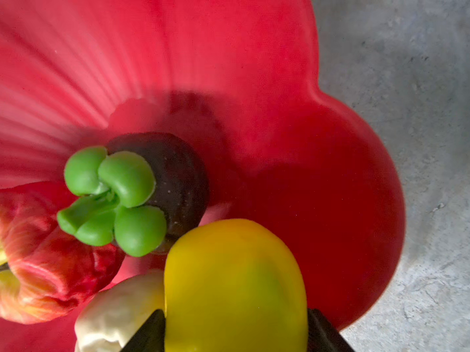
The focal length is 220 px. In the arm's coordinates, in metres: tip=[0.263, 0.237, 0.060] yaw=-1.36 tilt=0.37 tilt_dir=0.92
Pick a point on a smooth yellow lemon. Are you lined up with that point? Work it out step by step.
Smooth yellow lemon: pixel (235, 342)
Going straight down, the gripper lands at: (232, 321)
Gap right in the image ≈ 0.006 m
Gap up in the image ≈ 0.010 m (measured parallel to the ground, though from here the point appears below the landing spot)
Image right, in the arm's axes = (cos(yaw), sin(yaw)) = (cos(-1.36), sin(-1.36)) = (0.209, -0.978)
Image up, in the arm's axes = (-sin(yaw), cos(yaw)) = (0.978, 0.209)
Move = gap right · image right + gap up · image up = 0.006 · (0.209, -0.978) + 0.010 · (0.978, 0.209) = (0.011, -0.004) m
New position = tip + move = (0.263, 0.237) + (0.011, -0.004) = (0.274, 0.233) m
Distance to move = √(0.011² + (-0.004)²) = 0.012 m
Lined up (within 0.02 m)? 0.012 < 0.02, so yes
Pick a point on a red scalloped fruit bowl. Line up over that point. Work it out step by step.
Red scalloped fruit bowl: pixel (35, 77)
Going straight down, the gripper lands at: (232, 321)
Gap right in the image ≈ -0.120 m
Gap up in the image ≈ 0.104 m
Image right, in the arm's axes = (cos(yaw), sin(yaw)) = (cos(-1.36), sin(-1.36)) = (0.209, -0.978)
Image up, in the arm's axes = (-sin(yaw), cos(yaw)) = (0.978, 0.209)
Move = gap right · image right + gap up · image up = -0.120 · (0.209, -0.978) + 0.104 · (0.978, 0.209) = (0.077, 0.139) m
New position = tip + move = (0.263, 0.237) + (0.077, 0.139) = (0.340, 0.376) m
Distance to move = √(0.077² + 0.139²) = 0.159 m
Already lined up (within 0.02 m)? 0.159 ≥ 0.02, so no
